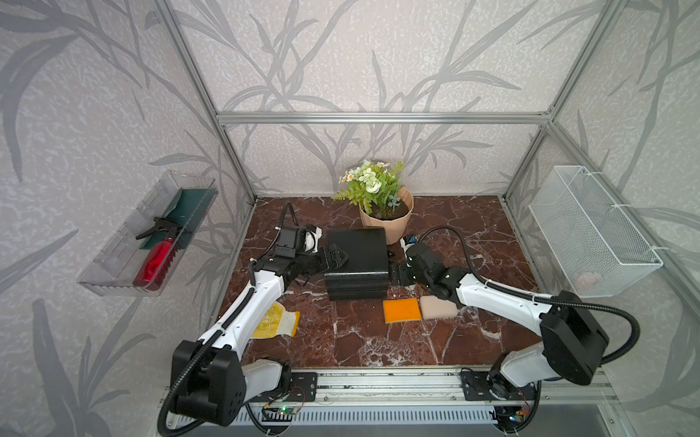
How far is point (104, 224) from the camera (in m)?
0.578
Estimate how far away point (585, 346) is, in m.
0.446
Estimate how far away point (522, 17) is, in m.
0.754
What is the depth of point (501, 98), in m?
0.936
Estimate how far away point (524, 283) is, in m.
0.962
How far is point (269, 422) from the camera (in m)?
0.707
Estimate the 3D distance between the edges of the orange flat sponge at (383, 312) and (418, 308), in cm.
11.8
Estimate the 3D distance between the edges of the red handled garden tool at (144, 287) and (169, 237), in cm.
13.3
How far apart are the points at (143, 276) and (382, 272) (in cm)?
56.1
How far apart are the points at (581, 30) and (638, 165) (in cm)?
42.4
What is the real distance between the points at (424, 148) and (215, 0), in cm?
79.8
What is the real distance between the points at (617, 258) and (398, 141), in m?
0.753
